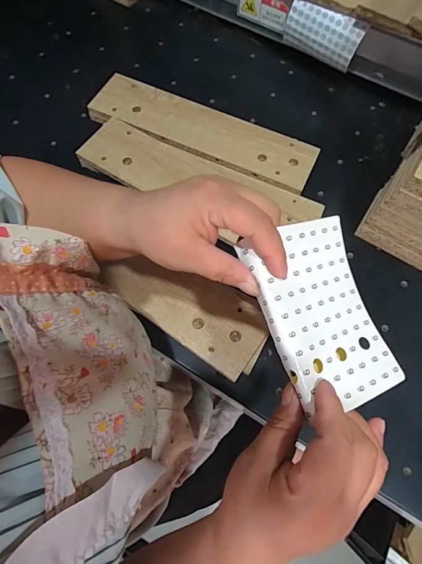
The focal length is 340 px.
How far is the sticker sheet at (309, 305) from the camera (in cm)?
25.0
